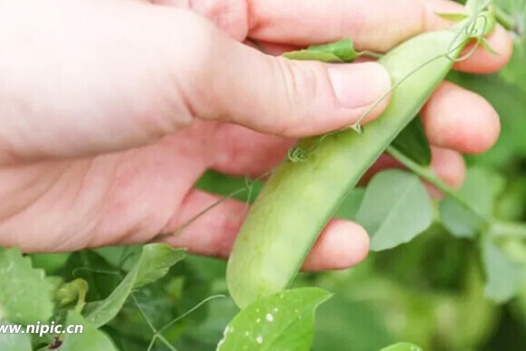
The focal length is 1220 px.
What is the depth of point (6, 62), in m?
0.25
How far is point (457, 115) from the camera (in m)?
0.30
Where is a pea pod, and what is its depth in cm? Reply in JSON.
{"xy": [329, 173], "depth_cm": 28.0}
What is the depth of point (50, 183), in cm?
28.4
